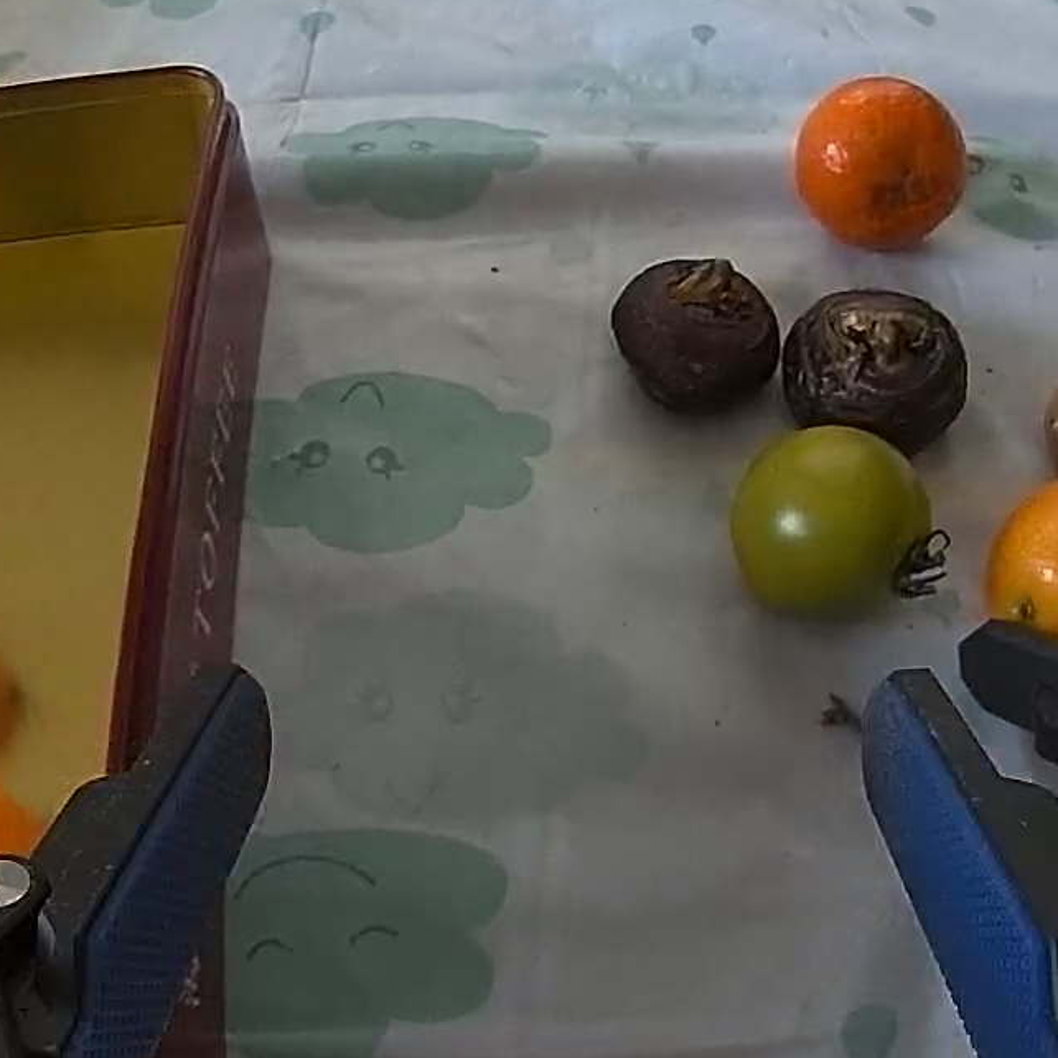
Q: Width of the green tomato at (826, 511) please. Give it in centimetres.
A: 3.6 centimetres
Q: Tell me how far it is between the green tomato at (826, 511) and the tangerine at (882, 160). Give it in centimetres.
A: 9.8 centimetres
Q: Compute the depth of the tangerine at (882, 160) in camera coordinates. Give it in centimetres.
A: 22.1 centimetres
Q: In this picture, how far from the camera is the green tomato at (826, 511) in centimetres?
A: 16.5 centimetres
